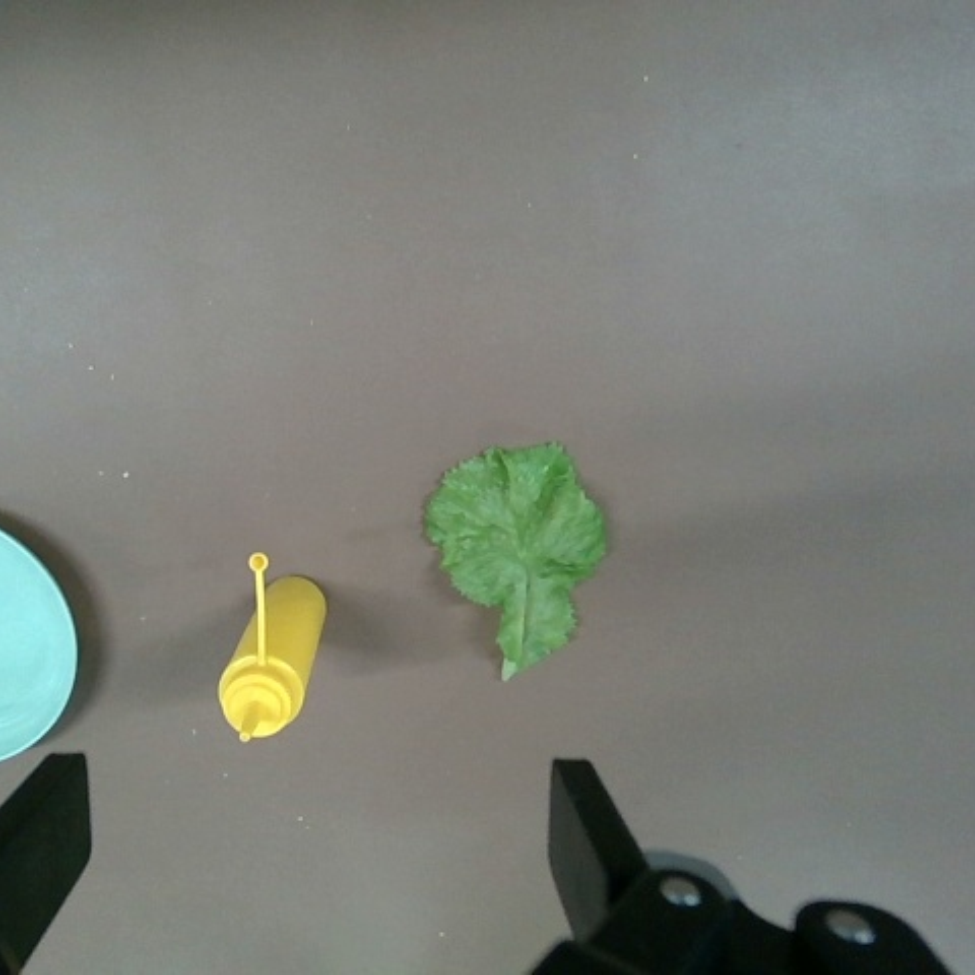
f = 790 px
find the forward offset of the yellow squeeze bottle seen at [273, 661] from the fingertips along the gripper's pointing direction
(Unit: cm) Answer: 12.6
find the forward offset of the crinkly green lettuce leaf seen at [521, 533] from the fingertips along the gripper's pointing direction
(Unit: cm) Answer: 38.0
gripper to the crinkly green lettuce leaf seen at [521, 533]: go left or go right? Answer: right
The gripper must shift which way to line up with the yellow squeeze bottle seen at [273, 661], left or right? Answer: left
